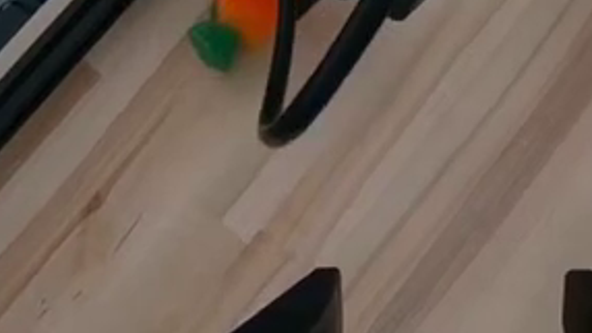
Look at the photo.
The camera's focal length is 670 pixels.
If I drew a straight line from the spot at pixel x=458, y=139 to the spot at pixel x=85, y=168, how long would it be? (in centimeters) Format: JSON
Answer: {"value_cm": 23.5}
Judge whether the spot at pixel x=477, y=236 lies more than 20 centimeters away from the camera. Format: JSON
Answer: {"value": true}
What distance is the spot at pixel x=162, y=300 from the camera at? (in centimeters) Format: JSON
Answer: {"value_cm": 42.4}
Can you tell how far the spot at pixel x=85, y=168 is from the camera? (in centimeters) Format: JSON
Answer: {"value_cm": 43.7}
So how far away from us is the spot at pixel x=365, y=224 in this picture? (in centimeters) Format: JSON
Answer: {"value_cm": 42.5}
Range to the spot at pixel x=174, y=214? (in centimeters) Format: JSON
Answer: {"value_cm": 43.1}
